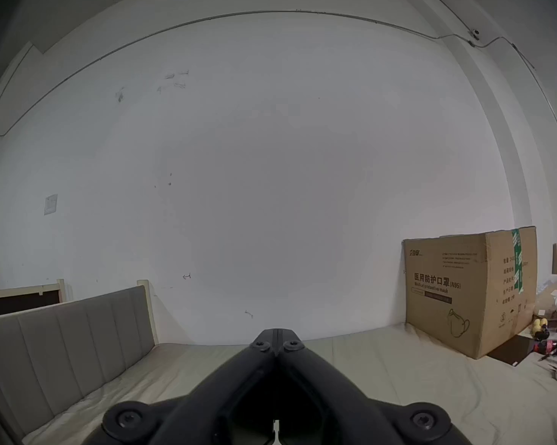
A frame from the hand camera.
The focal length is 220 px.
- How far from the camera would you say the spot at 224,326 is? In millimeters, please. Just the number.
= 1066
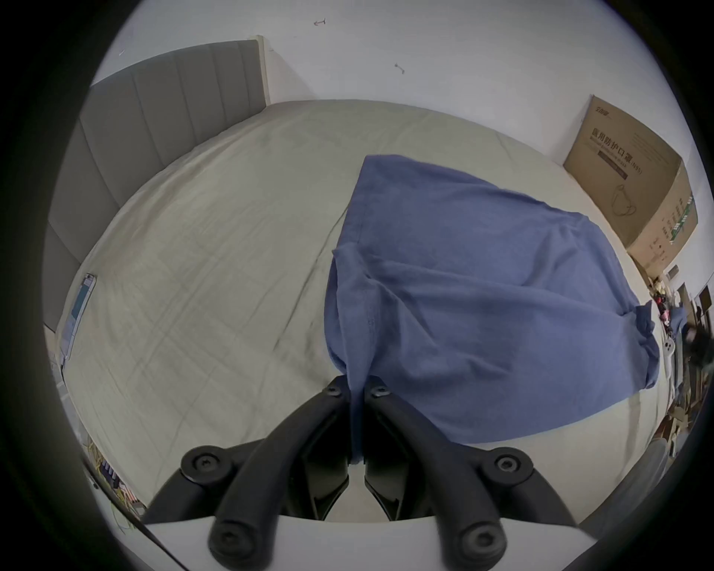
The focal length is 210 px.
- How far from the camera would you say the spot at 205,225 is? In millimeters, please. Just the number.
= 212
